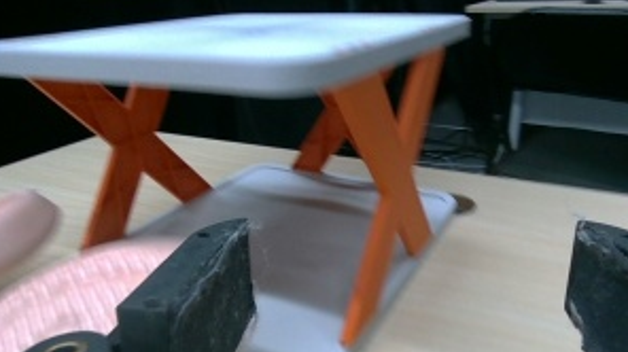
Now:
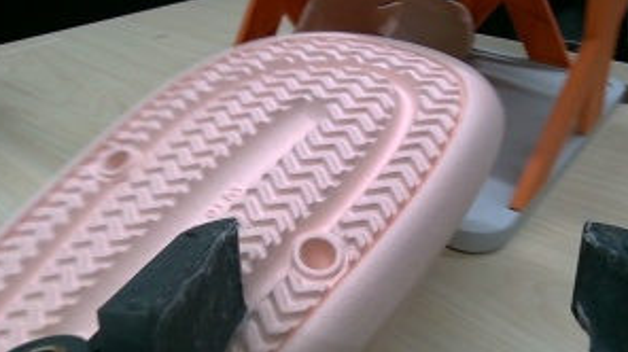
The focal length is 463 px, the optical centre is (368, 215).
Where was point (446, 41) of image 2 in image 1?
hidden
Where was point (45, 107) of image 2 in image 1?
out of view
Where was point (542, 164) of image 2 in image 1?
[360, 301]
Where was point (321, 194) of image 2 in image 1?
out of view
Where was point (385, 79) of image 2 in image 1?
hidden
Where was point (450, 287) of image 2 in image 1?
out of view
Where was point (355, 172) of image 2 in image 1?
out of view
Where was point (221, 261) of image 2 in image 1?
on the gripper
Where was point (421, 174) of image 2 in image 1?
out of view
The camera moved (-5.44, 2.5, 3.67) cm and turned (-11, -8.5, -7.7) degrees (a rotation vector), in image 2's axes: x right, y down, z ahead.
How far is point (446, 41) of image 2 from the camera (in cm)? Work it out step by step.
In image 1: hidden, so can't triangulate
Depth ≈ 37.0 cm
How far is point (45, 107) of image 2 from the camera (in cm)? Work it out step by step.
In image 1: out of view, so can't triangulate
Depth ≈ 35.9 cm
